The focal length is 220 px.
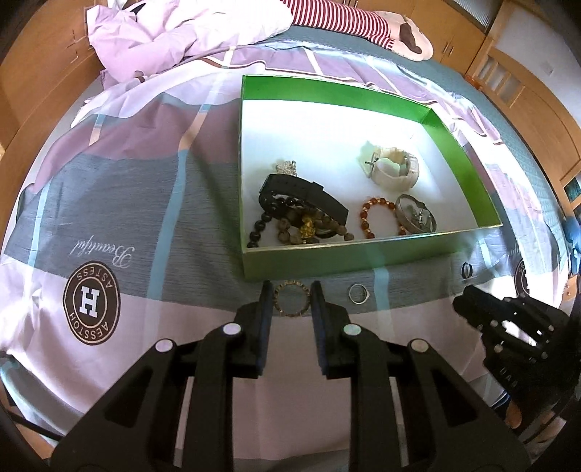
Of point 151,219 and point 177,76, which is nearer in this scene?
point 151,219

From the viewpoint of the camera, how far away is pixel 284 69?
358mm

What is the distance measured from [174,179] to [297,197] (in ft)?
0.446

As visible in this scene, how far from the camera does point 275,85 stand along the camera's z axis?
0.704 ft

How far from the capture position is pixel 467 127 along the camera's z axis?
0.399 metres

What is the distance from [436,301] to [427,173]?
0.188 m

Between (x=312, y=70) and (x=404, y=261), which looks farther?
(x=312, y=70)

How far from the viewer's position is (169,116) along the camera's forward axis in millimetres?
245

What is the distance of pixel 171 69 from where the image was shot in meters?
0.273

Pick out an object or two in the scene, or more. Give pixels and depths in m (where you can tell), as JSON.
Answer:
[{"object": "green box", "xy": [363, 254], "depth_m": 0.148}, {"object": "silver ring", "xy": [358, 293]}, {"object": "studded gold ring", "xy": [290, 298]}, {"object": "striped plush toy", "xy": [363, 25]}, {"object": "white watch", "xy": [393, 168], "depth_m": 0.270}, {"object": "black watch", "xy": [301, 196], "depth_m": 0.168}]

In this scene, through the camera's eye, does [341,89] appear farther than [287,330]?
Yes

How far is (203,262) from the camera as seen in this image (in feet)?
0.582

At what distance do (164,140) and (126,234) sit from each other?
0.129m

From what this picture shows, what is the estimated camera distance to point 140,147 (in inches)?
8.66

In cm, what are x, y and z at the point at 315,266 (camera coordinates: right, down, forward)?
(1.8, 2.4, 15.5)

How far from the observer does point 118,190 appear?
0.192 meters

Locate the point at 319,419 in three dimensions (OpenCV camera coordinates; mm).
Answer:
(23, 152, 133)
